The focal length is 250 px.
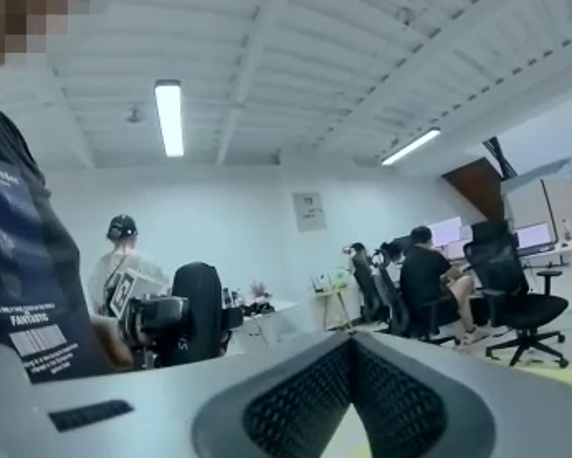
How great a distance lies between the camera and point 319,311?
11.153 feet

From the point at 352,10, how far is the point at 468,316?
113.56 inches

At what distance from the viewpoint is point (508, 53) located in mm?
1669

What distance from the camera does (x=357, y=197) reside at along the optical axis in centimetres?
410.8

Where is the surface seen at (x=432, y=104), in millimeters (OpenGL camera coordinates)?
(1970, 1760, -2839)

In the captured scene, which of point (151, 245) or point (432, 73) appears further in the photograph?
point (151, 245)

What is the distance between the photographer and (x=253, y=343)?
9.402 feet

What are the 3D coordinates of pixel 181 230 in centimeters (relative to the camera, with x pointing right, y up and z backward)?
(-135.4, -2.7, -324.6)

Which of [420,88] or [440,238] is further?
[440,238]

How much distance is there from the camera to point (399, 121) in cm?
329.2

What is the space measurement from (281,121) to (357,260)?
1.993 metres

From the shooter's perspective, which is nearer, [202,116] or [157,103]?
[157,103]

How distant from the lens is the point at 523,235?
5.471 ft

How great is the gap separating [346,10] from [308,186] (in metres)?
2.575

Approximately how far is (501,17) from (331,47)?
1.638 m

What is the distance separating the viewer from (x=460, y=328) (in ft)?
6.347

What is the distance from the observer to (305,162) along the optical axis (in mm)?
3939

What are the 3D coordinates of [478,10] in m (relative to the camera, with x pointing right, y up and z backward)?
(1.431, 1.792, -1.192)

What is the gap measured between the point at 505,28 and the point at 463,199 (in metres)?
4.616

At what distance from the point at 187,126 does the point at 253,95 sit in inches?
37.03

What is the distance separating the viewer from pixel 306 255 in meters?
3.574
